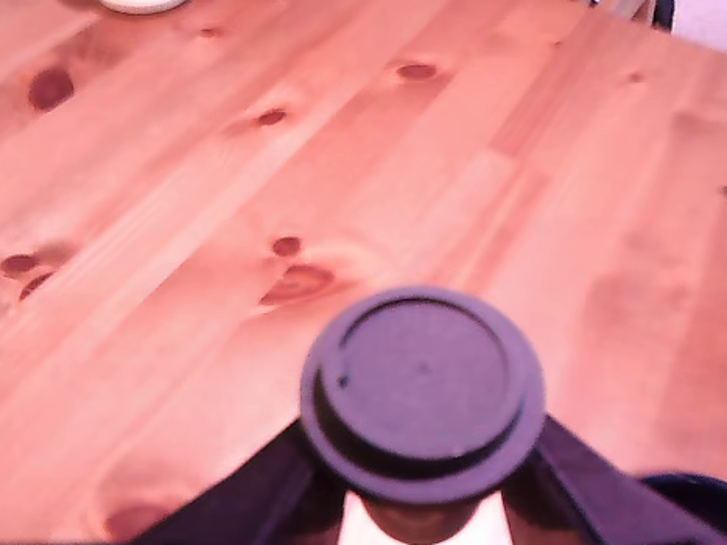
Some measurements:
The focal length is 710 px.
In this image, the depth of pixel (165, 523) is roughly 8.8 cm.
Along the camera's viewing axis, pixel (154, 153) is 40.3 cm out.
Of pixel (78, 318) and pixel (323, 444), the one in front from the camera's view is pixel (323, 444).
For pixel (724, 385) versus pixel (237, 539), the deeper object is pixel (724, 385).
